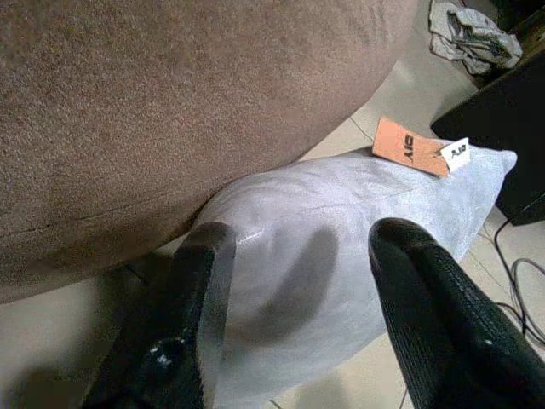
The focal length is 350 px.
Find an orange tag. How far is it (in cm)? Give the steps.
Pixel: (396, 144)
Edges: (376, 134), (444, 158)
Apparent size = sqrt((444 - 376)^2 + (158 - 134)^2) = 72 px
Actual size: about 4.7 cm
Distance from the camera = focal length * actual size / apparent size = 350 * 4.7 / 72 = 22.8 cm
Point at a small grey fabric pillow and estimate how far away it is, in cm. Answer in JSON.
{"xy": [305, 304], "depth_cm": 15.5}
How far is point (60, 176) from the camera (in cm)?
12.7
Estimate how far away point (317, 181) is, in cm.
17.2
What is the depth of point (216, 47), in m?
0.149
